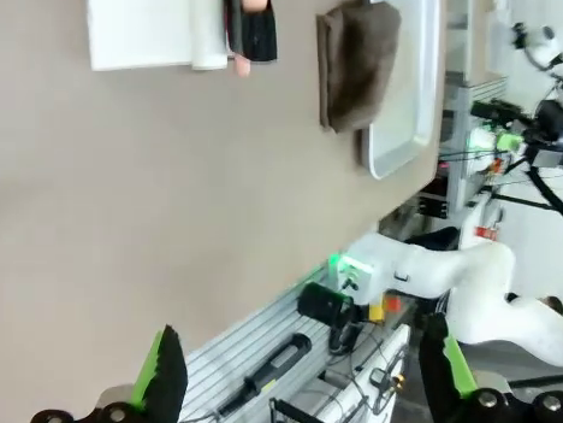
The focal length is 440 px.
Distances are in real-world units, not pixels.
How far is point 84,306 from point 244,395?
1.873 ft

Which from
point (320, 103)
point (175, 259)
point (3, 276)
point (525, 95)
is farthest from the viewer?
point (525, 95)

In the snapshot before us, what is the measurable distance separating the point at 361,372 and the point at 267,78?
892mm

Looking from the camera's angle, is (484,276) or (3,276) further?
(484,276)

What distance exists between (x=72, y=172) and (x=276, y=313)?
630 mm

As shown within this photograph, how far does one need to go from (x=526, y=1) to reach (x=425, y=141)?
110.76 inches

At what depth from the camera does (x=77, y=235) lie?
1.128 ft

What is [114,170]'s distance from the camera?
14.16 inches

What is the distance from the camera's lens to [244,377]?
2.781ft

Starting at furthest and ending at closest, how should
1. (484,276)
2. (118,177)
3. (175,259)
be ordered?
(484,276) > (175,259) > (118,177)

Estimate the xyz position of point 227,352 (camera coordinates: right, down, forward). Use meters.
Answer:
(-0.098, 0.263, 0.785)

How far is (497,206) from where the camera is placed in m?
2.49

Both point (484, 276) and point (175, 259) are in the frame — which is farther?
point (484, 276)

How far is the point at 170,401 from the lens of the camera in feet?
0.36

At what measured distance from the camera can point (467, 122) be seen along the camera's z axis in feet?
6.05

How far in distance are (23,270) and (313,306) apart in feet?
2.34

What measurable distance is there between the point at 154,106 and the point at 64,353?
9.54 inches

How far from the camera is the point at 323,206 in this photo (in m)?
0.65

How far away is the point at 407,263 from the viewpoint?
37.87 inches

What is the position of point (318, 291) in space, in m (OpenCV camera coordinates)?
(0.081, 0.175, 0.949)

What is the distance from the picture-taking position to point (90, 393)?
1.265ft

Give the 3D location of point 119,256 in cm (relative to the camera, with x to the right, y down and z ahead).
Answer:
(-14.9, 4.2, 38.4)

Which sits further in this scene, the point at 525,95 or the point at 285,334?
the point at 525,95
